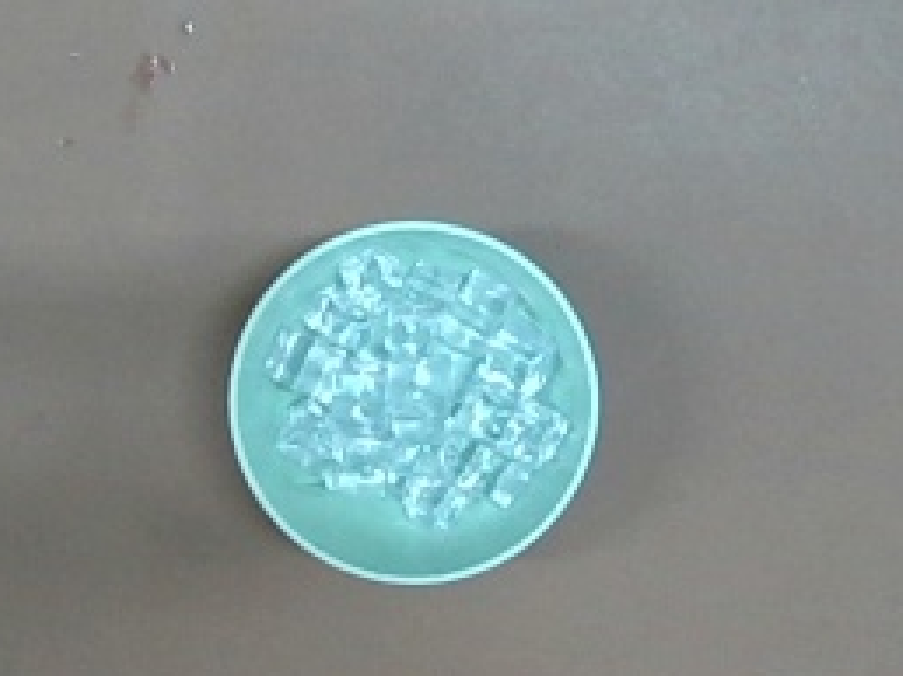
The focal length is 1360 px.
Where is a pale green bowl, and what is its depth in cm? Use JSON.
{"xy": [351, 530], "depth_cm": 51.6}
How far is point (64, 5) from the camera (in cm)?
51.6
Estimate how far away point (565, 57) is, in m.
0.514
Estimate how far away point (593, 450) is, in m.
0.489
